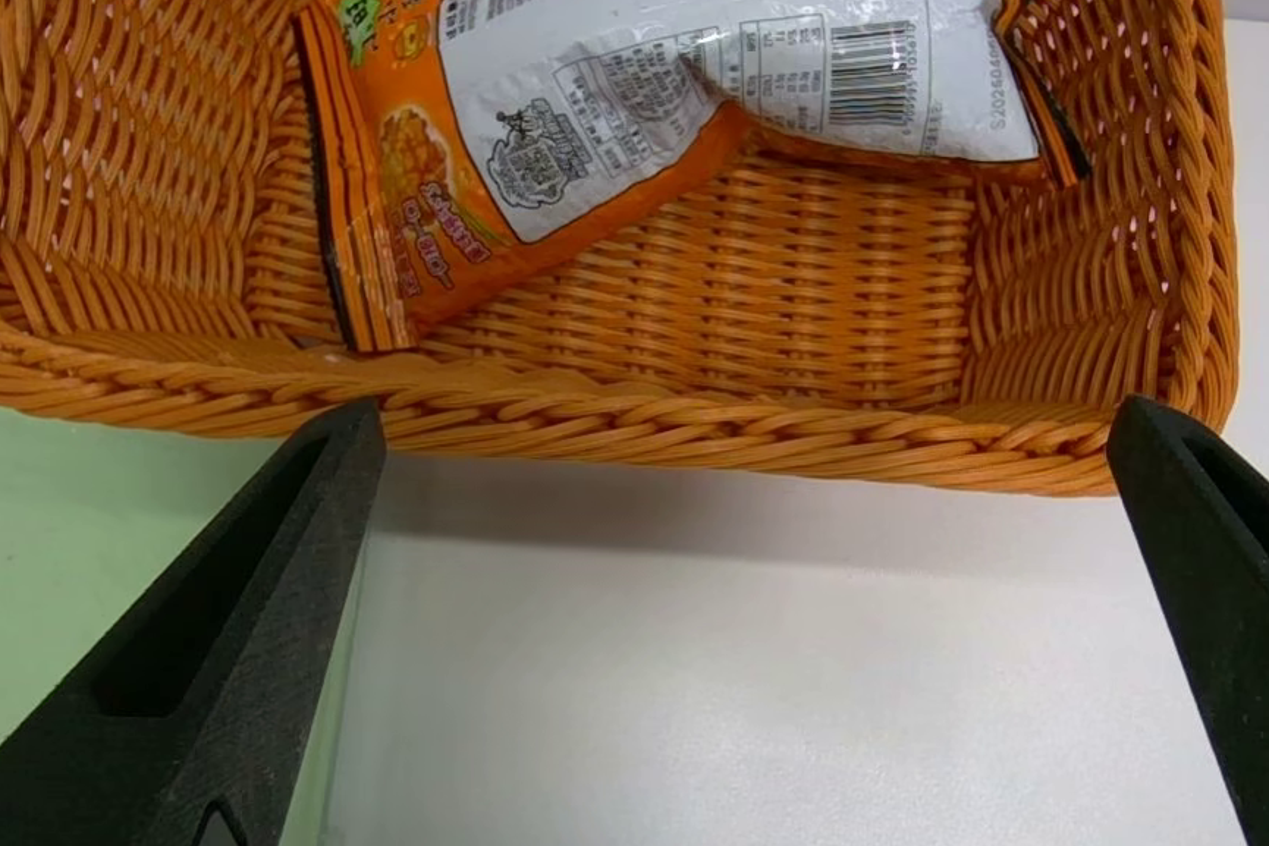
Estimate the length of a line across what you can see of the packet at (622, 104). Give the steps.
Actual size ≈ 19.8 cm
Opposite edges: (315, 180), (1018, 8)
Apparent size = √((1018 - 315)² + (180 - 8)²) = 724 px
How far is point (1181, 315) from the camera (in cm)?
21.5
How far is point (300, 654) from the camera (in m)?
0.092
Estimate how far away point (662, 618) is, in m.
0.283
